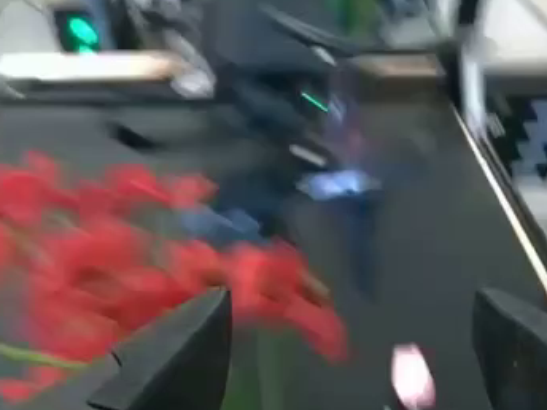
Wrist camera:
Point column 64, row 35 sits 229.3 centimeters from the camera.
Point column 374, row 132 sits 76.5 centimeters from the camera.
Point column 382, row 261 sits 57.3 centimeters from the camera.
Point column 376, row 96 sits 84.6 centimeters from the camera.
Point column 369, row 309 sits 52.3 centimeters from the camera.
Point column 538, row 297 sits 52.4 centimeters from the camera.
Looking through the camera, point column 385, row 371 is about 46.8 centimeters away.
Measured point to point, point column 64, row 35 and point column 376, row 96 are 187.4 centimeters apart.
